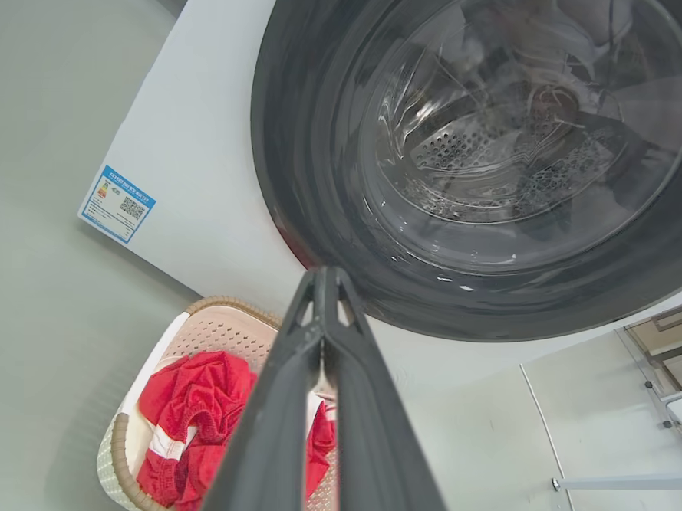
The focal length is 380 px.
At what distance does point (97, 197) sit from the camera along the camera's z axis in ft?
1.613

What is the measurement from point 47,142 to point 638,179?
2.497ft

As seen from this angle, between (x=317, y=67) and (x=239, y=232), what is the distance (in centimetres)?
22.8

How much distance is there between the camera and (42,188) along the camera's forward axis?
1.632ft

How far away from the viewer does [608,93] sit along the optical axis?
1.111ft

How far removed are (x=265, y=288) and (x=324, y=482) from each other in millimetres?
266

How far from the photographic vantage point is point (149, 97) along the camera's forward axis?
0.388m

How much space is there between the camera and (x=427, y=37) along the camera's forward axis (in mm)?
318

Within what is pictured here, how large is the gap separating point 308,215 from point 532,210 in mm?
254

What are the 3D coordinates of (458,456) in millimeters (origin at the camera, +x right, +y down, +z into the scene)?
(288, 491, 907)

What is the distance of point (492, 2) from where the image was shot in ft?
0.973

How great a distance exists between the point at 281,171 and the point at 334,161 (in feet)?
0.179

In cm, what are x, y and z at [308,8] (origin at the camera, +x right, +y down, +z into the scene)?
(-2.5, -19.6, 29.4)

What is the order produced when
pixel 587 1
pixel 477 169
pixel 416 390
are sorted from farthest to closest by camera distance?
pixel 416 390
pixel 477 169
pixel 587 1

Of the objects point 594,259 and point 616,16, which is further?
point 594,259

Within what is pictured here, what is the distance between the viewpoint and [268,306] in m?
0.555

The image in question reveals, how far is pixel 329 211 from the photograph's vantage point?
0.407 m

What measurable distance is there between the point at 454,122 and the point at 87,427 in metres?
0.521

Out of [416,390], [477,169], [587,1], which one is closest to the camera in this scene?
[587,1]

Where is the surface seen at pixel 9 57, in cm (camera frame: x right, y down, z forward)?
(-52.3, -31.5, 54.5)

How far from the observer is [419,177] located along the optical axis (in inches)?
16.59

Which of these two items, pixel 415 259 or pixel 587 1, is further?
pixel 415 259

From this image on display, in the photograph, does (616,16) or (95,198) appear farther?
(95,198)
